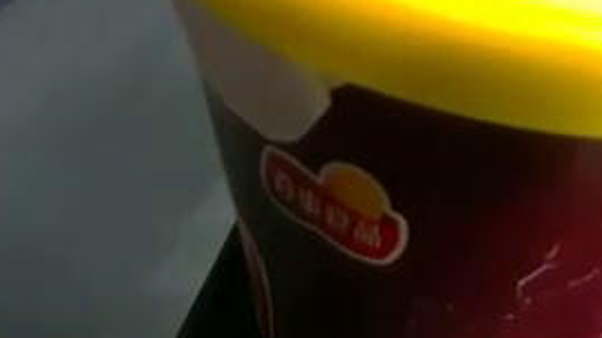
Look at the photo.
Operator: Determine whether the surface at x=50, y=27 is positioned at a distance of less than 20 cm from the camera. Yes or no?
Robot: no
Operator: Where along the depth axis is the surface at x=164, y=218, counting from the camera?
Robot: 30.3 cm
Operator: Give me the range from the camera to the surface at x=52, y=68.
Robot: 37.2 cm
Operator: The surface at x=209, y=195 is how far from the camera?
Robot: 31.1 cm
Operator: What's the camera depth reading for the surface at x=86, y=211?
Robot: 30.5 cm
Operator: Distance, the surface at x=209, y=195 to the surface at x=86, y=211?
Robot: 4.9 cm
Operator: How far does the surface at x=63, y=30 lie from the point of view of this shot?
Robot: 39.5 cm
